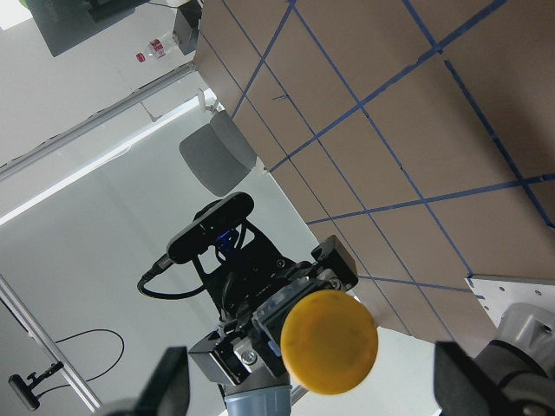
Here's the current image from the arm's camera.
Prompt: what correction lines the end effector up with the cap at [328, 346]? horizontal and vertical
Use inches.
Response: Right by 0.3 in, up by 0.1 in.

